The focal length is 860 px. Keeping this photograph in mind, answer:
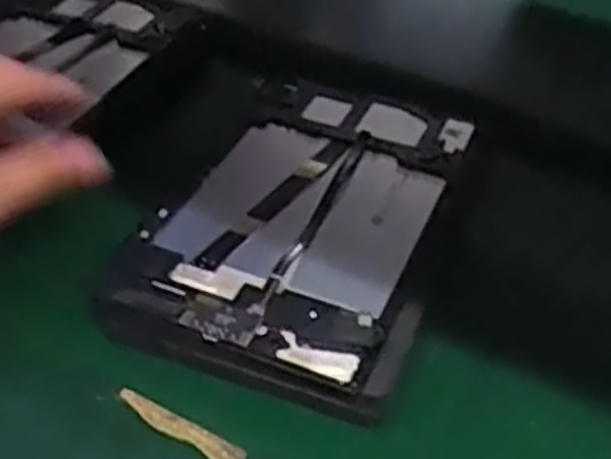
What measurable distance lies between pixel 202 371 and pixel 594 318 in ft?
2.69

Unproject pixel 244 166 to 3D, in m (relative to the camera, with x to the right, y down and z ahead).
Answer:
(-0.037, -0.039, 0.530)

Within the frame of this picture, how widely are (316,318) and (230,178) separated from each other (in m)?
0.13

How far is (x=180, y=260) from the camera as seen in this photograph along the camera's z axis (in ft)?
1.50

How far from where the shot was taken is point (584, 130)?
3.405 ft

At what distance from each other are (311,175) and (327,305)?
110 millimetres

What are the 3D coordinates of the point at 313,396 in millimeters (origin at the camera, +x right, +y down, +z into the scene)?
(4, 78, 408)

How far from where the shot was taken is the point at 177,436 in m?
0.40

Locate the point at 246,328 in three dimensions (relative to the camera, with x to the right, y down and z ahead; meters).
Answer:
(-0.029, 0.048, 0.422)

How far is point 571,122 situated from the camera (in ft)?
3.39

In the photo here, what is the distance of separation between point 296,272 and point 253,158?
0.11 metres

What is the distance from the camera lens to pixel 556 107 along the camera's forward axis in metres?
1.02

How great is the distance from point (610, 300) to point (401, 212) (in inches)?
28.23

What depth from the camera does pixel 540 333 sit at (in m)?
1.13

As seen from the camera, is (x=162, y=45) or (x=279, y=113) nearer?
(x=279, y=113)

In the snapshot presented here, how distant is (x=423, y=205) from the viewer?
49.1cm

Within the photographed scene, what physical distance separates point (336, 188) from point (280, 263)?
0.08 m

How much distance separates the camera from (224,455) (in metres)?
0.39

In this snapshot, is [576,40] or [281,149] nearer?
[281,149]

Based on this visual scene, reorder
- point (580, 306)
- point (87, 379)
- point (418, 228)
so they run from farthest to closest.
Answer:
point (580, 306), point (418, 228), point (87, 379)

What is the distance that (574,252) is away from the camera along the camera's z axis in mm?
1101

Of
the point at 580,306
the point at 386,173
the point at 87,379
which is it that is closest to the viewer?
the point at 87,379

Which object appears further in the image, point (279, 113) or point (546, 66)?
point (546, 66)
